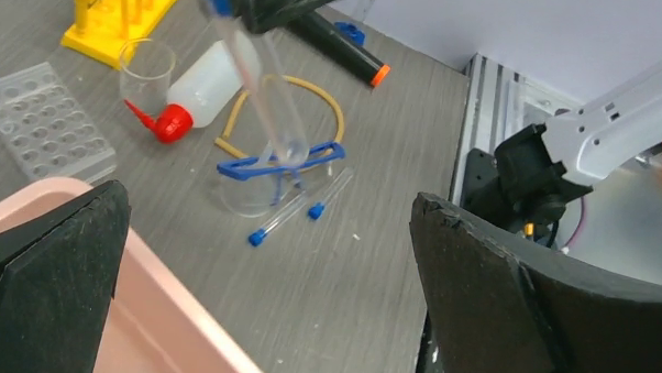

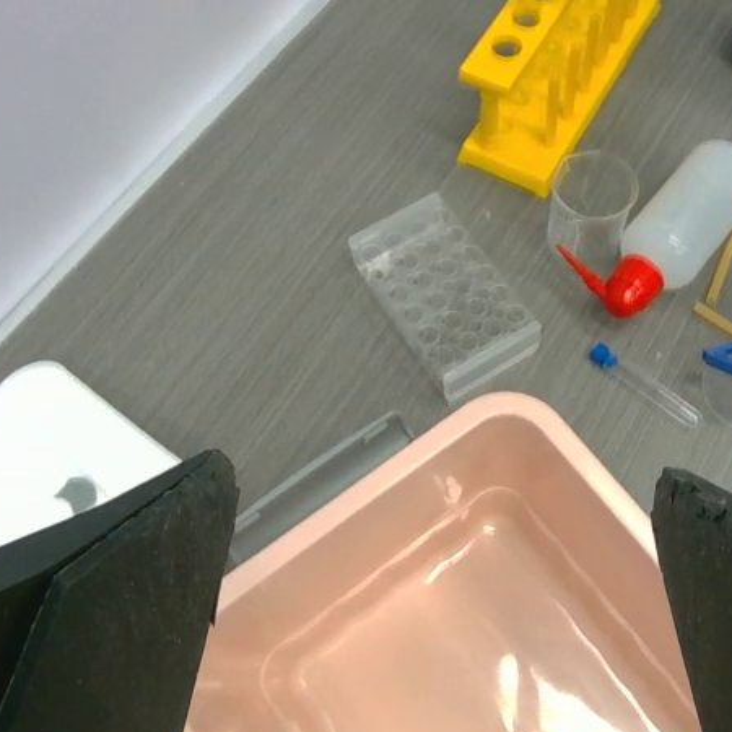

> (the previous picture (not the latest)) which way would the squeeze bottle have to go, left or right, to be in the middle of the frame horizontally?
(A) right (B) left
A
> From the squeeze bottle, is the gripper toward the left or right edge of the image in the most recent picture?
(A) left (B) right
A
